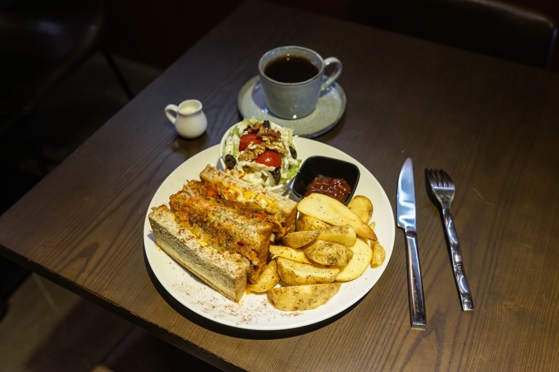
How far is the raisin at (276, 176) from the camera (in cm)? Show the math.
Edge pixels: (276, 167), (276, 185)
Actual size ≈ 2.0 cm
Apparent size = 185 − 167 = 18 px
Focal length ≈ 460 px
Depth = focal length × actual size ÷ apparent size = 460 × 2.0 ÷ 18 = 51.1 cm
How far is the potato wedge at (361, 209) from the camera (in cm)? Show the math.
Edge pixels: (352, 198), (371, 217)
Actual size ≈ 2.9 cm
Apparent size = √((371 − 352)² + (217 − 198)²) = 27 px
Depth = focal length × actual size ÷ apparent size = 460 × 2.9 ÷ 27 = 49.4 cm
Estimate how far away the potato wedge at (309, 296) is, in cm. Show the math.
Edge pixels: (267, 296), (338, 291)
Actual size ≈ 6.6 cm
Apparent size = √((338 − 267)² + (296 − 291)²) = 71 px
Depth = focal length × actual size ÷ apparent size = 460 × 6.6 ÷ 71 = 42.8 cm
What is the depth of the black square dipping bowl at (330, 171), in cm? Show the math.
Edge pixels: (295, 176), (358, 184)
Actual size ≈ 7.4 cm
Apparent size = √((358 − 295)² + (184 − 176)²) = 64 px
Depth = focal length × actual size ÷ apparent size = 460 × 7.4 ÷ 64 = 53.2 cm
